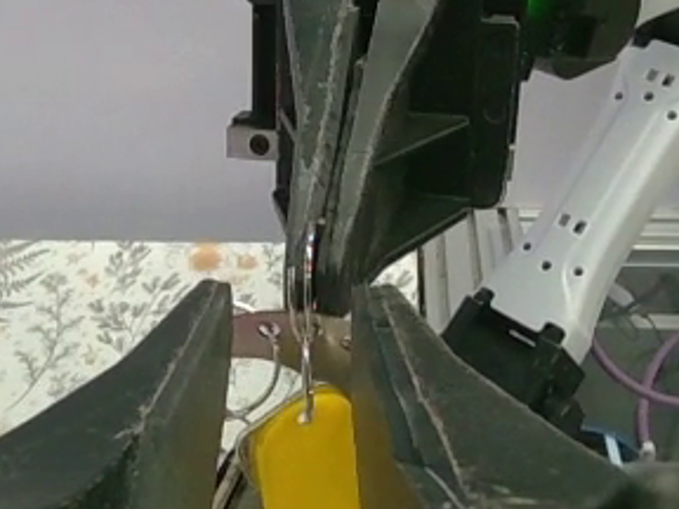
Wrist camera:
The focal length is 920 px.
Find the distance between the spot at x=519, y=184 and the spot at x=401, y=116. Use inches. Leave out the unit. Answer: 26.5
Find the distance between the spot at x=496, y=404 and the spot at x=100, y=5. Use inches. Leave out the unit. Answer: 29.0
Find the distance between the spot at x=130, y=123 and the spot at x=222, y=326. Use inches. Leave out the unit. Answer: 29.0
